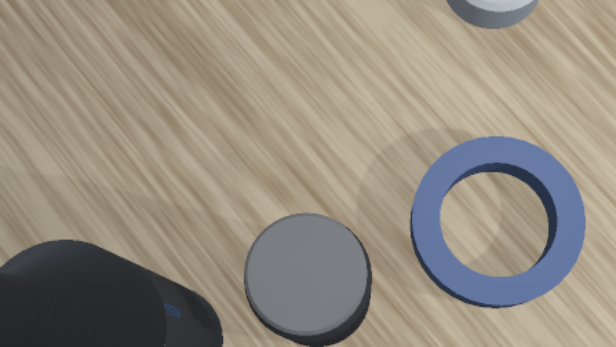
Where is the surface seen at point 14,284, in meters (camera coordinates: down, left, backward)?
(0.039, 0.101, -0.269)

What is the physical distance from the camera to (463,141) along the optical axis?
53.5 centimetres

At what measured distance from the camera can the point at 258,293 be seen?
15.87 inches

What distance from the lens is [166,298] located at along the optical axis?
1.249 feet

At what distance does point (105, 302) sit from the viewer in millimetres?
314

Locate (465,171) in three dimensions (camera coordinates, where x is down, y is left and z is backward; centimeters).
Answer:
(-0.1, -10.4, -50.5)

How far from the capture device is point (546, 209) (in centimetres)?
51.7

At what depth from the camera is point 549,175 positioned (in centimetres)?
50.1

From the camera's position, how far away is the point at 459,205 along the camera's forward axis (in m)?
0.524

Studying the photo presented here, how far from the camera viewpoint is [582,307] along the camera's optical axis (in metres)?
0.501

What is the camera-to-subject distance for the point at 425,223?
1.635ft
